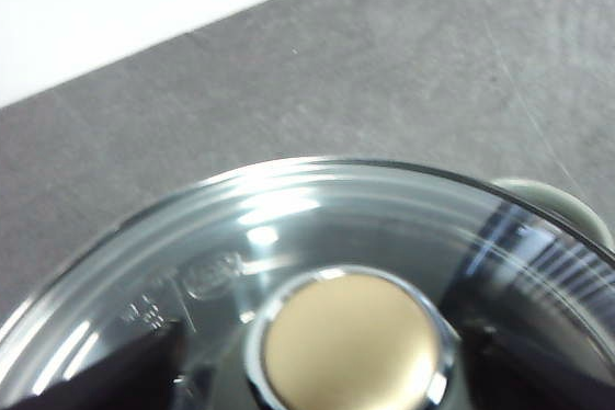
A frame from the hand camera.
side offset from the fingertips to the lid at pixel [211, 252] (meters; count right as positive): -0.048
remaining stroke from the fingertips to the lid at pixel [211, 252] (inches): 3.3
